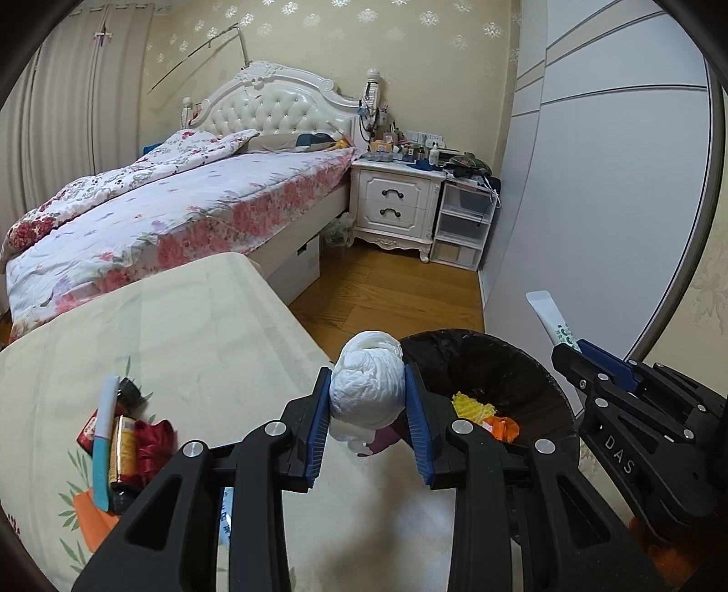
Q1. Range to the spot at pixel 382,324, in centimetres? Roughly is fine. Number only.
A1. 120

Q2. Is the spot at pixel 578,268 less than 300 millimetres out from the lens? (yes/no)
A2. no

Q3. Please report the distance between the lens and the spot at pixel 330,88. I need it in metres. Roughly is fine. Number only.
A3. 1.47

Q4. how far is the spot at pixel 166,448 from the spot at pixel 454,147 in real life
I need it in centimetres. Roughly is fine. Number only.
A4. 201

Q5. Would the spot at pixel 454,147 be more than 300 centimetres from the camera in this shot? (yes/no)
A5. no

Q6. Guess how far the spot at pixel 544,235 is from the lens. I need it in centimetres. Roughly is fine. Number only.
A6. 71

